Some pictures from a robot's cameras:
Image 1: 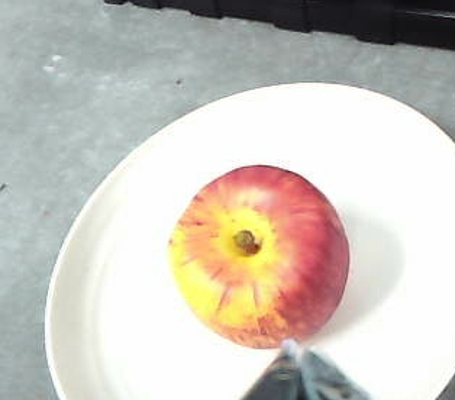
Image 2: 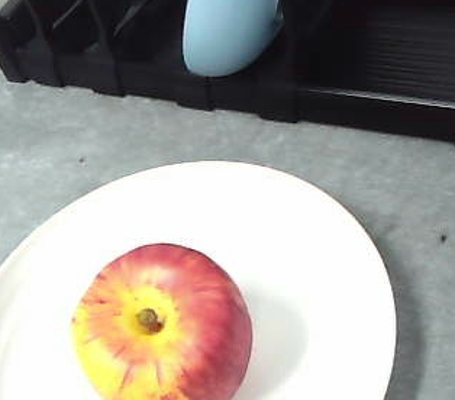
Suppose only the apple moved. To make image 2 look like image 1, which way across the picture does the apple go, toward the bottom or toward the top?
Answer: toward the top
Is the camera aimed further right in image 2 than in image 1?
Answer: yes
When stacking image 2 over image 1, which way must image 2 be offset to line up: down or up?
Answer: up
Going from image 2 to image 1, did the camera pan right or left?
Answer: left
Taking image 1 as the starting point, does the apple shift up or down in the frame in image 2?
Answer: down
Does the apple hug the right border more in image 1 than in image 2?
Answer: yes
